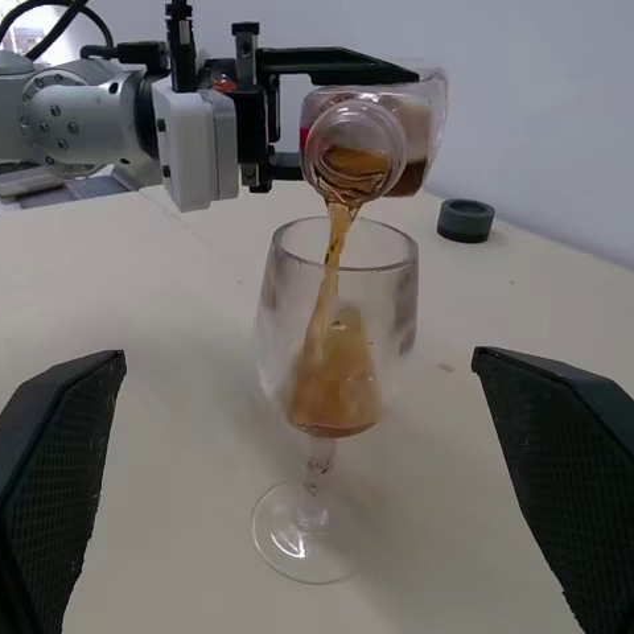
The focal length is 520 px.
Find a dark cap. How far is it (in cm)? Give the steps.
Location: (466, 218)
Endpoints: (438, 215), (490, 226)
Size in the image = sqrt((490 - 438)^2 + (226 - 215)^2) = 53 px
True size: about 6.1 cm
Depth = focal length * true size / size in the image = 520 * 6.1 / 53 = 59.8 cm
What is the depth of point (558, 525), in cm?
7.6
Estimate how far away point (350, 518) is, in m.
0.30
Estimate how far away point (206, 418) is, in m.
0.37
